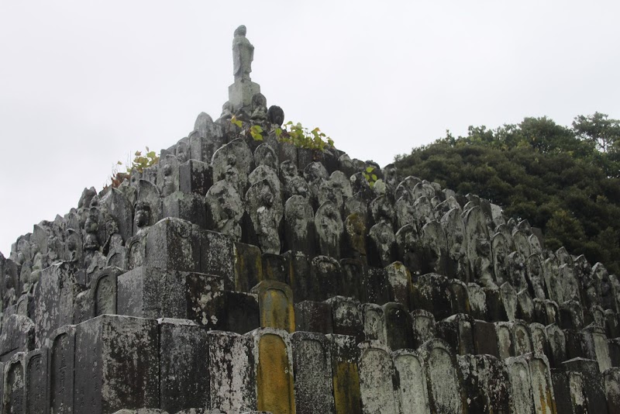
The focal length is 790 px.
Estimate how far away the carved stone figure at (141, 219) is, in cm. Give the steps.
Edge pixels: (141, 201), (141, 232)
Real size ≈ 33.4 cm
Size in the image = 232 - 201 = 31 px
Depth = focal length · real size / size in the image = 790 · 33.4 / 31 = 851.2 cm
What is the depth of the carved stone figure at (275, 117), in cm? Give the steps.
Edge pixels: (275, 105), (275, 125)
Real size ≈ 30.4 cm
Size in the image = 125 - 105 = 20 px
Depth = focal length · real size / size in the image = 790 · 30.4 / 20 = 1200.8 cm
